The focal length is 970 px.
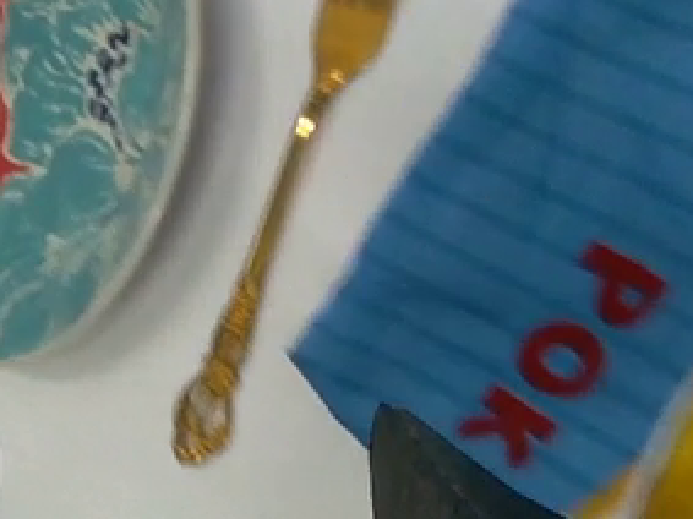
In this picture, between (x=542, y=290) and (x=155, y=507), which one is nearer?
(x=542, y=290)

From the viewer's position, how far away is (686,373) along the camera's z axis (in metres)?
0.23

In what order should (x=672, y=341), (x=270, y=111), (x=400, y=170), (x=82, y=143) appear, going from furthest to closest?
(x=82, y=143) → (x=270, y=111) → (x=400, y=170) → (x=672, y=341)

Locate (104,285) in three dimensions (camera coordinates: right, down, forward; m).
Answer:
(-0.082, 0.009, 0.321)

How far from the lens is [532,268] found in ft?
0.80

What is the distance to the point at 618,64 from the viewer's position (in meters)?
0.24

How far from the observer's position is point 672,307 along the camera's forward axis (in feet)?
0.76

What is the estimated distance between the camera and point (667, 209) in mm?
232

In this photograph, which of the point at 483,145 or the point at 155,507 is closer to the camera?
the point at 483,145

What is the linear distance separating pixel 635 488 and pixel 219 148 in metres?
0.17

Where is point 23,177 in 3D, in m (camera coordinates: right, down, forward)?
(-0.125, -0.032, 0.366)

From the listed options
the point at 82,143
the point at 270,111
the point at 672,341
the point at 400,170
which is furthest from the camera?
the point at 82,143

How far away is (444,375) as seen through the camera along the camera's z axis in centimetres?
25.3

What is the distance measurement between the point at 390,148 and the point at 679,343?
0.10 m

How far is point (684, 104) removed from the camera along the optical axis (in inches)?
9.12

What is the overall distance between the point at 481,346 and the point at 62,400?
189 mm

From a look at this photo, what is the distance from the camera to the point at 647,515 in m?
0.23

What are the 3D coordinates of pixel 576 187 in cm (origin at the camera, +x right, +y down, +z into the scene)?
(5.4, -1.7, 24.0)

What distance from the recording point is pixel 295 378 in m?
0.30

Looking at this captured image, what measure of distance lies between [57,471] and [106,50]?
0.16m

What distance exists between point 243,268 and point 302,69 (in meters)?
0.07

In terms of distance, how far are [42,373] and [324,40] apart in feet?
0.58
